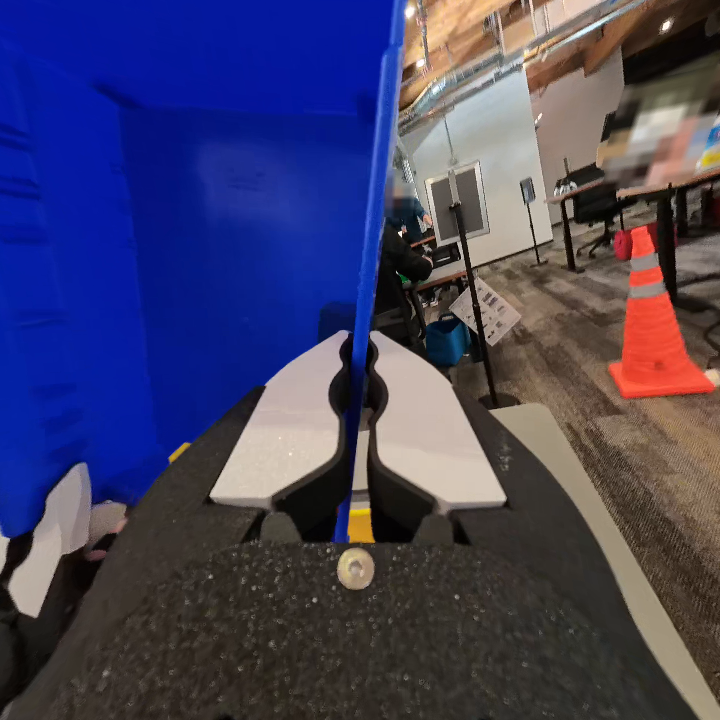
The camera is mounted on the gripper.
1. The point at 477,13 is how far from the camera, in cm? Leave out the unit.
356.8
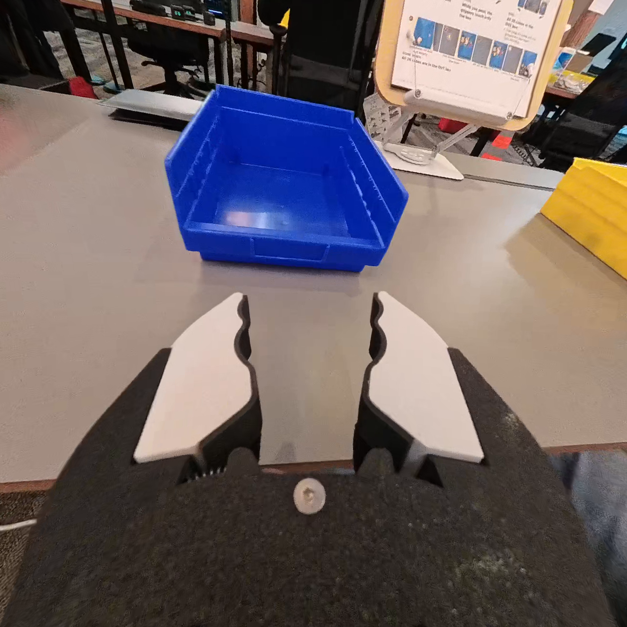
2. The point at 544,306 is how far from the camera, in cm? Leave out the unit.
34.5
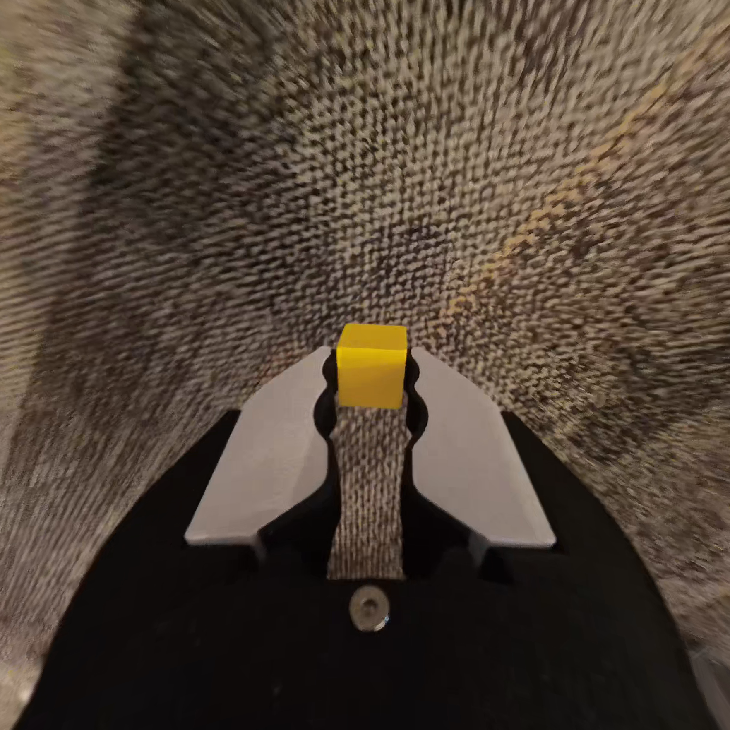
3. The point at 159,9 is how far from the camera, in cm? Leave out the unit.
18.8
